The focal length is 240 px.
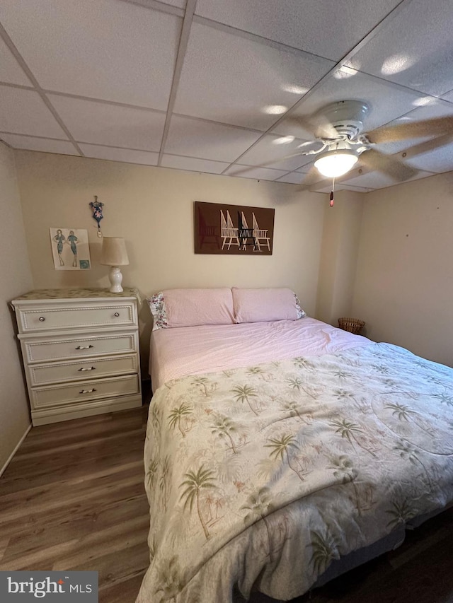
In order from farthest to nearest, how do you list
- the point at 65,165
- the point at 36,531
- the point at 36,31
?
the point at 65,165 → the point at 36,531 → the point at 36,31

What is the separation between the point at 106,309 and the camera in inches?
83.1

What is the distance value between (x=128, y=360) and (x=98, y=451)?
0.72 m

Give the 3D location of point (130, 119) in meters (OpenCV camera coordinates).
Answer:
(-0.59, -1.13, 1.51)

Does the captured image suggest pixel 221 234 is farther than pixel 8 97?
Yes

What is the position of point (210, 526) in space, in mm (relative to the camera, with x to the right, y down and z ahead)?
(-47, 658, 709)

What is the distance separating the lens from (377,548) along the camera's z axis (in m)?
1.00

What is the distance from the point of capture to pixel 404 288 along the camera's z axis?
265 cm

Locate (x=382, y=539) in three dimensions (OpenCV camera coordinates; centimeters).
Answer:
(64, 98, 99)

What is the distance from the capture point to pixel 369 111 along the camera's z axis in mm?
1368

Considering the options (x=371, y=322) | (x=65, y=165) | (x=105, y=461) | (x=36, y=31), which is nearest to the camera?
(x=36, y=31)

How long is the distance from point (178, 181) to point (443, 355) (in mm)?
3146

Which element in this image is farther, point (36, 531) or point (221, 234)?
point (221, 234)

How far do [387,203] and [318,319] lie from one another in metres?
1.65

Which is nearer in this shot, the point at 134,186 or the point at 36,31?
the point at 36,31

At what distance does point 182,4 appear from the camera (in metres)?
0.81

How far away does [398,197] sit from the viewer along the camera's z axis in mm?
2645

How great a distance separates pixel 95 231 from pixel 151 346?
4.08 ft

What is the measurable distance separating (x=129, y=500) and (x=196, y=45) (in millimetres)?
2315

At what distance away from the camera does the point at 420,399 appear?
1.30 metres

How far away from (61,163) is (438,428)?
320cm

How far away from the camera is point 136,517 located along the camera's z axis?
4.47 ft

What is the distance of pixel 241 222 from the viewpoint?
2.80 m
